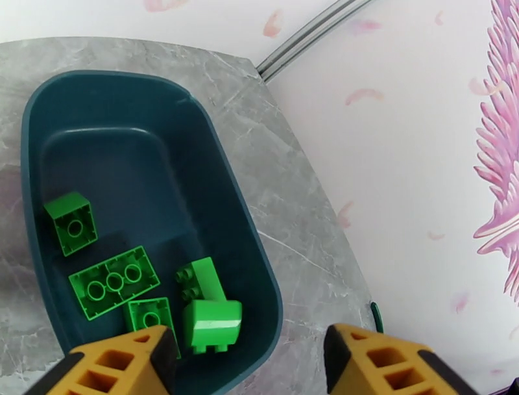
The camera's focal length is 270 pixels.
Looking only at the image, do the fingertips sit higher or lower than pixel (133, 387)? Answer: In the image, the fingertips appear higher than pixel (133, 387).
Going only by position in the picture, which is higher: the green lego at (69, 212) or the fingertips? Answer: The green lego at (69, 212) is higher in the picture.
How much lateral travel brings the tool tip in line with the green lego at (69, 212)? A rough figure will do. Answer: Should be 12 cm left.
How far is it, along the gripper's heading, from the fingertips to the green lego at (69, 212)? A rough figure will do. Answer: Approximately 7 cm.
